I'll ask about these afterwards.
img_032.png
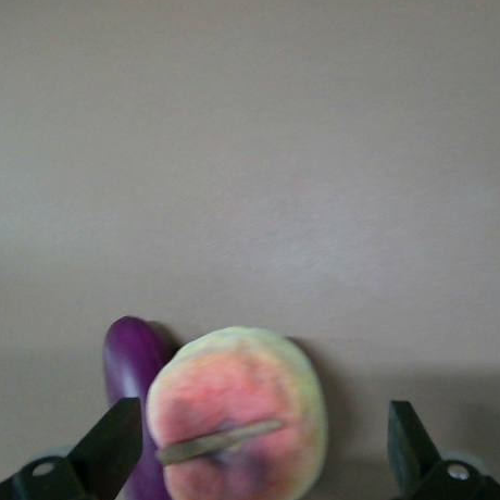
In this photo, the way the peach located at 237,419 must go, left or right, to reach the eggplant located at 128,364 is left.
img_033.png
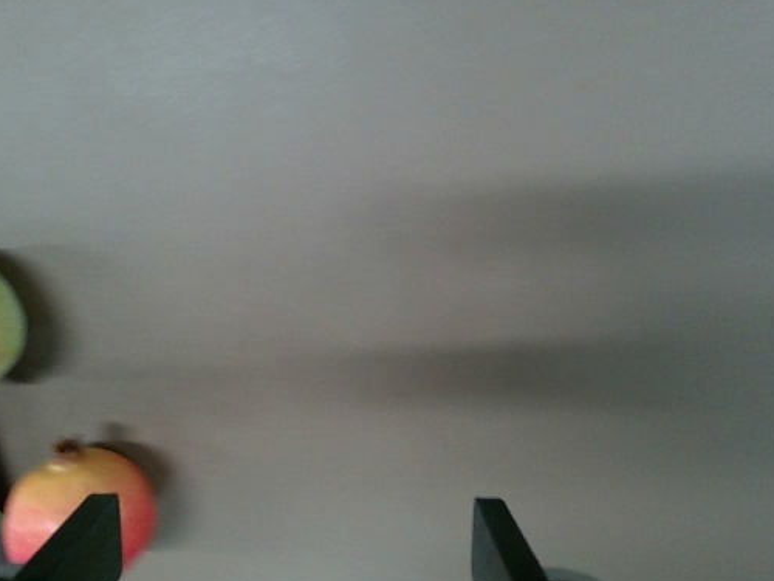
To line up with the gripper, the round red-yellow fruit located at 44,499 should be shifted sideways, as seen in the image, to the right.
